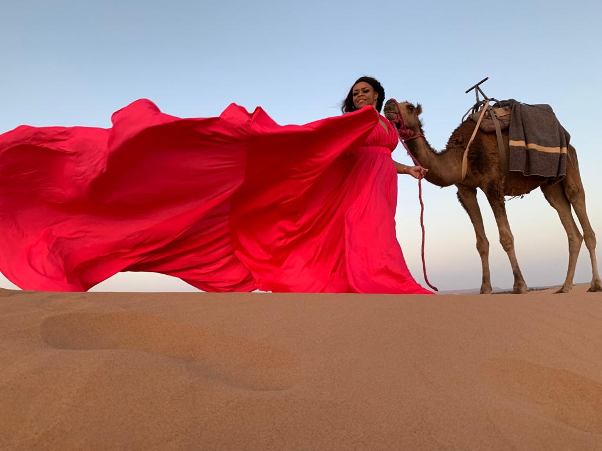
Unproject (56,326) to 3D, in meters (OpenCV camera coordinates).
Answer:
(-1.11, 0.46, 2.19)

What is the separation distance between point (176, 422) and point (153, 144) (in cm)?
328

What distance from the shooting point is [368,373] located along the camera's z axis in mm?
1939

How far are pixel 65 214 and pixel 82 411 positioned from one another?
3.33m

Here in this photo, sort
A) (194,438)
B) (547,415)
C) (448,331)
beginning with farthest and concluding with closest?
(448,331) > (547,415) > (194,438)

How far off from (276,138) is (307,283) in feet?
4.78

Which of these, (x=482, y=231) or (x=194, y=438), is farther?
(x=482, y=231)

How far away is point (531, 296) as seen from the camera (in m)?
3.80

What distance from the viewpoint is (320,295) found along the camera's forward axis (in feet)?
10.6

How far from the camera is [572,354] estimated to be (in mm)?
2451

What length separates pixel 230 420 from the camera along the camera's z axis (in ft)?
4.83

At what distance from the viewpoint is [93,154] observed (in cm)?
418

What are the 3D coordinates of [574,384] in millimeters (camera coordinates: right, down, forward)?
(1187, 692, 2098)

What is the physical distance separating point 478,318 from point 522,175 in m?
4.28

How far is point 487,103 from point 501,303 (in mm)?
4225

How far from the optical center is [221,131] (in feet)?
14.5

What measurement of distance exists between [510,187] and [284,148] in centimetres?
349

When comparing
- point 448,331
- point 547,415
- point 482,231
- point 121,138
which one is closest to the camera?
point 547,415

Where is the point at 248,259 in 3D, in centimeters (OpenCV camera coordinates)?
(-54, 35, 498)

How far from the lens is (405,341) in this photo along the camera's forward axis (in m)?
2.35

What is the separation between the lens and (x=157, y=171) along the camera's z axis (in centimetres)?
443

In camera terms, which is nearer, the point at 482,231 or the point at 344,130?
the point at 344,130
